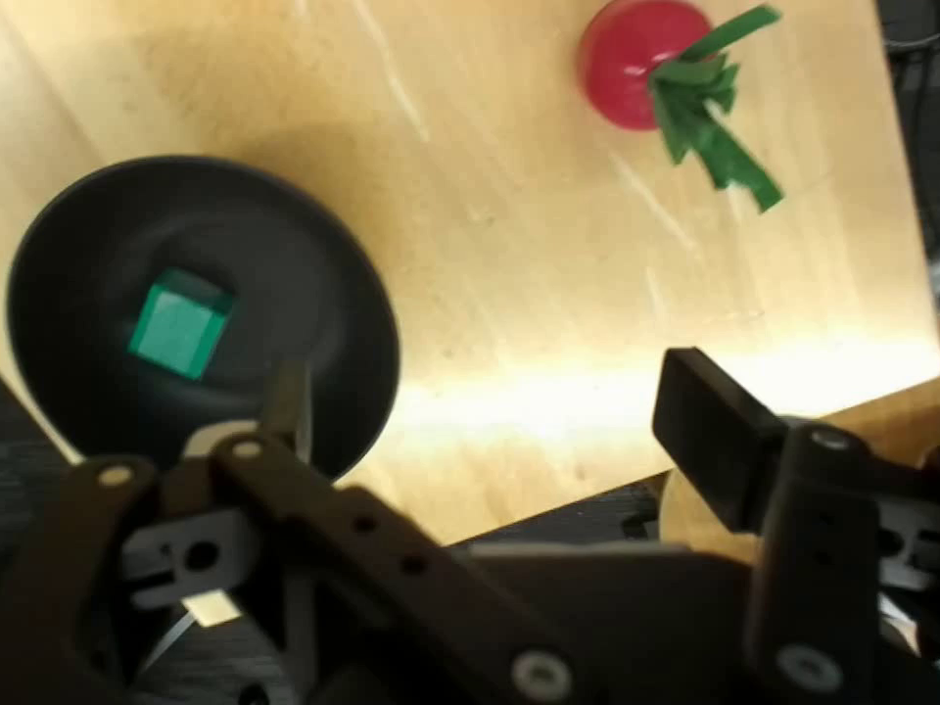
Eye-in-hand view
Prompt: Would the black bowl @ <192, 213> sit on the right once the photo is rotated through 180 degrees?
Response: yes

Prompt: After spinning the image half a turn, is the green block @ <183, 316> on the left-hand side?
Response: no

